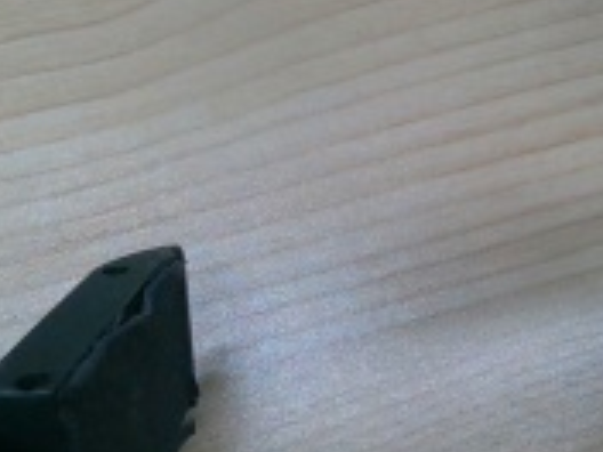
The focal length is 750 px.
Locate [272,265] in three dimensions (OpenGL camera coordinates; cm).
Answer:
(-0.4, -0.6, -11.7)

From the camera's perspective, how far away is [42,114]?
13.6 cm

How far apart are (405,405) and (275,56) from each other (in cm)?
6.9

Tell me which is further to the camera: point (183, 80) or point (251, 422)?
point (183, 80)

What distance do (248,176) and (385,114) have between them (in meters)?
0.026

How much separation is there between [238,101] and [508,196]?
0.050 m

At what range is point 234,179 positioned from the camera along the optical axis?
0.126 m

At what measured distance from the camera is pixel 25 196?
5.00 inches

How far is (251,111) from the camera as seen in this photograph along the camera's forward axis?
13.3 centimetres

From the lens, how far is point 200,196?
0.408 feet

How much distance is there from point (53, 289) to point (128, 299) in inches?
1.70

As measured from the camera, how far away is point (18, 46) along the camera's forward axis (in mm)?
145

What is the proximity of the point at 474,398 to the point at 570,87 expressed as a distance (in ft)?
0.202

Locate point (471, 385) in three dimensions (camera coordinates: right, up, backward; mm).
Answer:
(24, -23, -104)

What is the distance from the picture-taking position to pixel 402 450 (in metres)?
0.100

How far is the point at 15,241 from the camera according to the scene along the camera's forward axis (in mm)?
122

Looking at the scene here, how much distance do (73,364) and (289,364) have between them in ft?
0.148

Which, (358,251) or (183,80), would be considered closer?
(358,251)

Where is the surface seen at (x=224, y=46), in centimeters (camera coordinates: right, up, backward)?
(-1.4, 3.3, -14.1)

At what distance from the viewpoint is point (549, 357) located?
10.5 centimetres

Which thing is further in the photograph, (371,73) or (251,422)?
(371,73)
